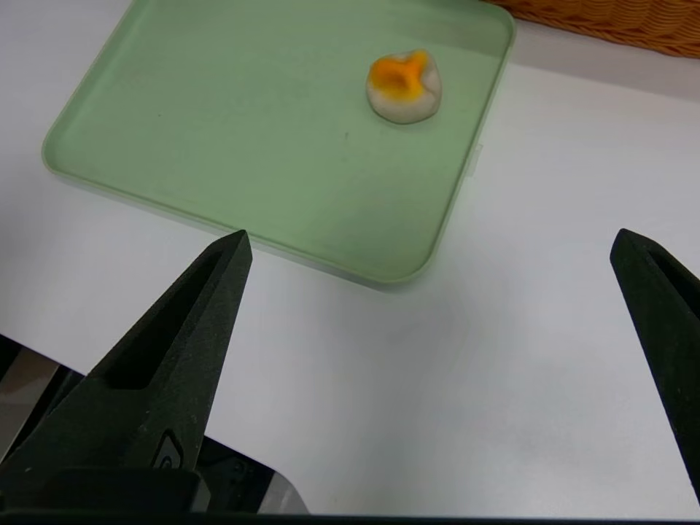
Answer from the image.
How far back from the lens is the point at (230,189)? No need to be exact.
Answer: It's about 41 cm away.
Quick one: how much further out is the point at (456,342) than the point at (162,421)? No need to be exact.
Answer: Roughly 25 cm.
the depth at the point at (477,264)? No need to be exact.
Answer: It's about 34 cm away.
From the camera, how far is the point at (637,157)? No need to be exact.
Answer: 34 cm, roughly.
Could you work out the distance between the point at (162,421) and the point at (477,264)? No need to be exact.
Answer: Best guess: 29 cm.
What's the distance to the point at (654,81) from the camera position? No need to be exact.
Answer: Approximately 36 cm.
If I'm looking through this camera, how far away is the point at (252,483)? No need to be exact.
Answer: Around 34 cm.
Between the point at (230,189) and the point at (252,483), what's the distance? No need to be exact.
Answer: It comes to 23 cm.
